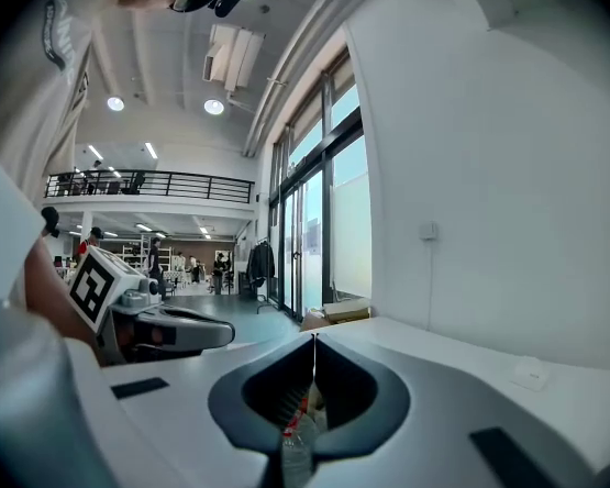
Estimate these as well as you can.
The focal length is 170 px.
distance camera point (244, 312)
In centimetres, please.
328.0 centimetres
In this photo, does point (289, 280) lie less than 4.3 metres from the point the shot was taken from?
yes
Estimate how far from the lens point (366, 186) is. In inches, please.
61.4 inches
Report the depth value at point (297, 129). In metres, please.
3.663 metres
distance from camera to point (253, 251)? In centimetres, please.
371.9 centimetres
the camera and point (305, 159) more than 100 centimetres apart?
yes
